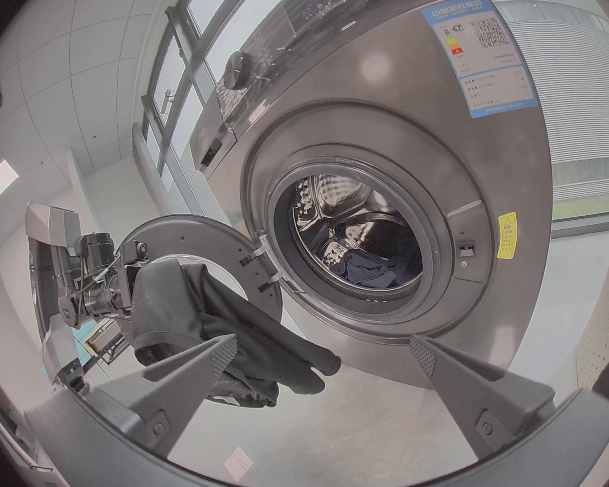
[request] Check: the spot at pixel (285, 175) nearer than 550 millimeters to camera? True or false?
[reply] true
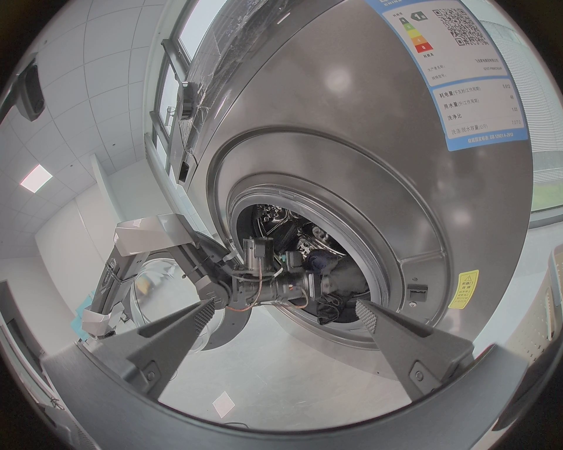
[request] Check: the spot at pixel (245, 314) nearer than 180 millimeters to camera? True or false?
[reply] false
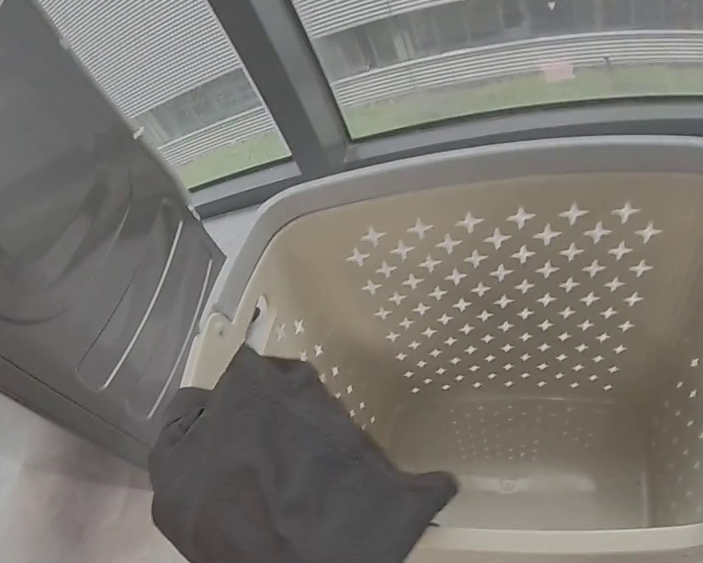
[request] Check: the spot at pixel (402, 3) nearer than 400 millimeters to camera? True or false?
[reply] false
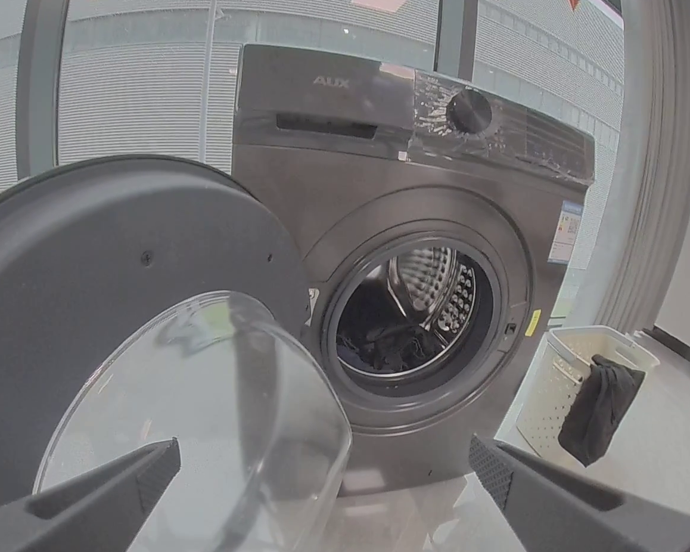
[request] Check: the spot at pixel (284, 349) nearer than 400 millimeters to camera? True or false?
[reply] true
